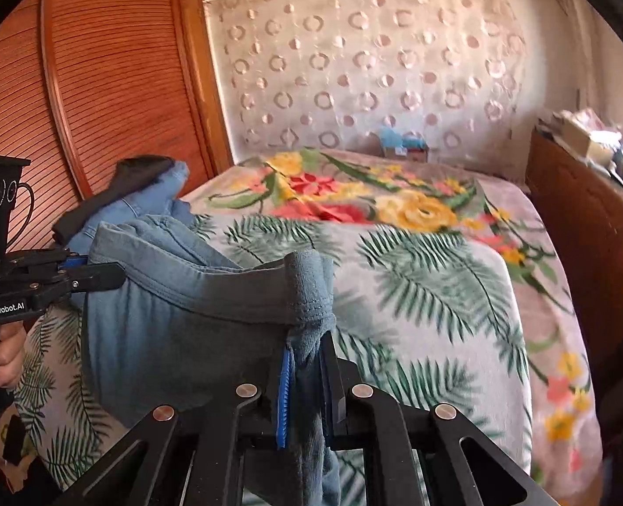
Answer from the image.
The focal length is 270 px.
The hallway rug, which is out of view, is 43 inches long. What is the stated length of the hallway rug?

43 inches

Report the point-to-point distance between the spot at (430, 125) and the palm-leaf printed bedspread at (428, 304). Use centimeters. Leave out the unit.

182.5

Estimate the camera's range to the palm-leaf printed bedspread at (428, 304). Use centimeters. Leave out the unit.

26.5

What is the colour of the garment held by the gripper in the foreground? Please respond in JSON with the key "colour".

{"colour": "blue"}

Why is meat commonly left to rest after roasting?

Resting allows the juices to redistribute, so the meat remains moist when it is carved.

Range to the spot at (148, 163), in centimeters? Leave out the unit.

38.6

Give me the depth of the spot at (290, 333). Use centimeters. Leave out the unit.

11.2

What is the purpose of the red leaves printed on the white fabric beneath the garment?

The printed leaves are green, not red.

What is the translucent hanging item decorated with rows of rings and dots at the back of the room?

It is a curtain.

